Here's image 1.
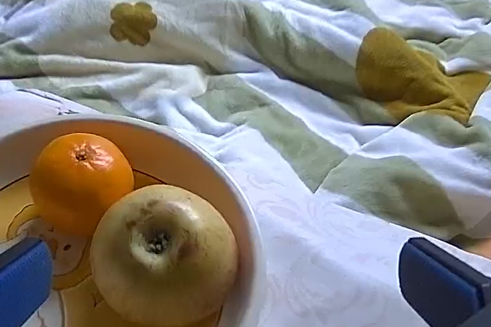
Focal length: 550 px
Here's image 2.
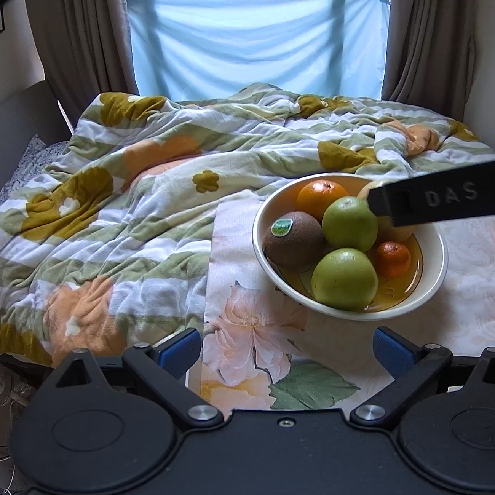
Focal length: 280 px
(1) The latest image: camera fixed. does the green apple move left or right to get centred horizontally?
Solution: Left
